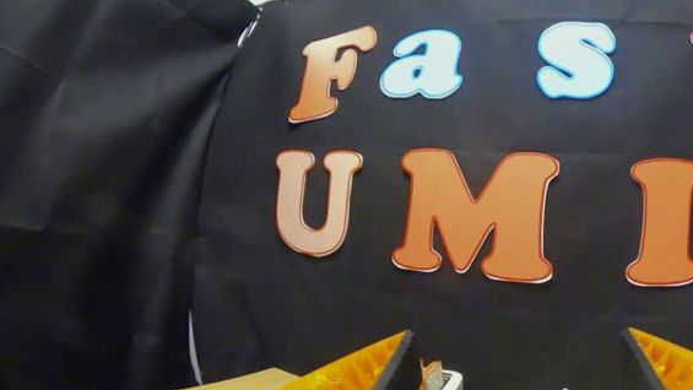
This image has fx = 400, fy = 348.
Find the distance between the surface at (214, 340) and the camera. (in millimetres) Roughly 1178 millimetres from the viewpoint.
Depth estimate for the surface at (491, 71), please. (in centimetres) It's 85 centimetres away.
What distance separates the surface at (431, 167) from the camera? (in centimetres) Depth: 87 centimetres.
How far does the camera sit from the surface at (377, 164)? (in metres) Estimated at 0.96 metres.
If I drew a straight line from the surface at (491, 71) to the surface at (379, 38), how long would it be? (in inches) approx 15 inches
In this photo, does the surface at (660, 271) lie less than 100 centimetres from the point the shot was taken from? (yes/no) yes
